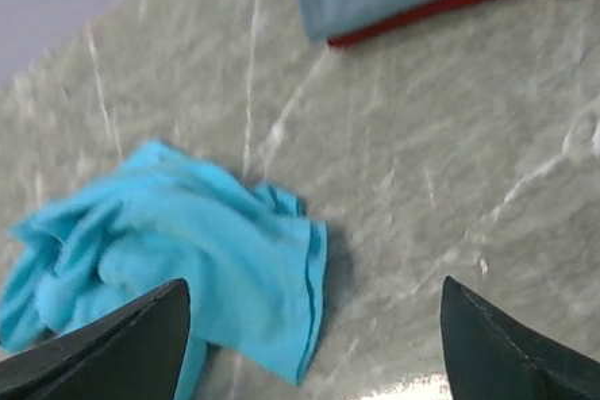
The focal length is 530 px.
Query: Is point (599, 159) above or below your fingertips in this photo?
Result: Above.
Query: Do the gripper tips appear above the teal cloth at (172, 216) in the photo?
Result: No.
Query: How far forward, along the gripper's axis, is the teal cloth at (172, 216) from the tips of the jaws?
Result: 13.9 centimetres.
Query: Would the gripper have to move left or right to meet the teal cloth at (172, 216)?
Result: Left.
